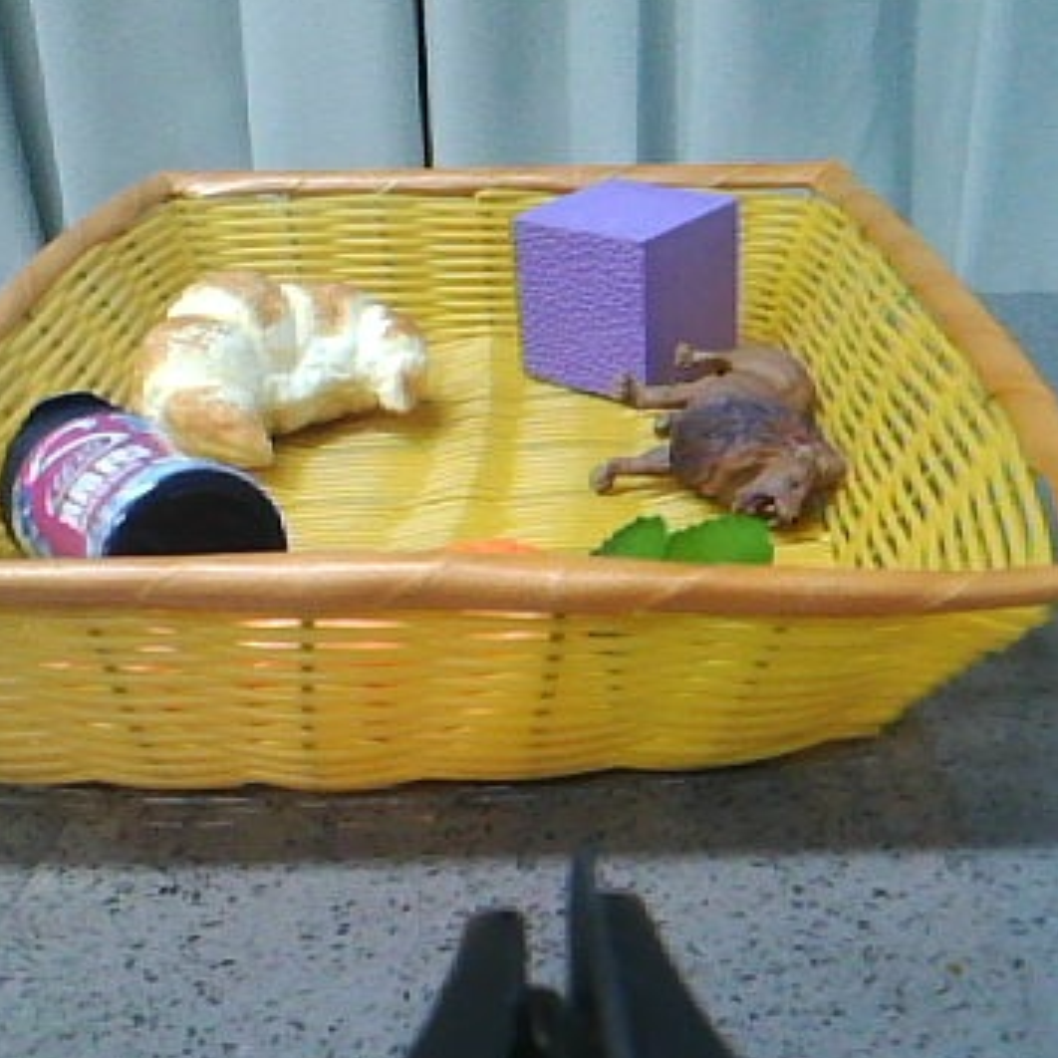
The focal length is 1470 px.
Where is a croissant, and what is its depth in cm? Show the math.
Position in the image: (258, 357)
Edge pixels: (139, 353), (420, 392)
Size in pixels = sqrt((420 - 139)^2 + (392 - 353)^2) = 284 px
Actual size: about 9.2 cm
Distance = focal length * actual size / size in pixels = 1470 * 9.2 / 284 = 47.6 cm
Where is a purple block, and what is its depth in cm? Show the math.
Position in the image: (623, 261)
Edge pixels: (521, 286), (736, 286)
Size in pixels = 736 - 521 = 215 px
Actual size: about 7.8 cm
Distance = focal length * actual size / size in pixels = 1470 * 7.8 / 215 = 53.3 cm
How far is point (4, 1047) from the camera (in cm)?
24.6
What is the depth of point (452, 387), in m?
0.550
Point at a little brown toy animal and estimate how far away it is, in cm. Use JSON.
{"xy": [742, 446], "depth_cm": 42.3}
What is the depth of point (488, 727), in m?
0.286
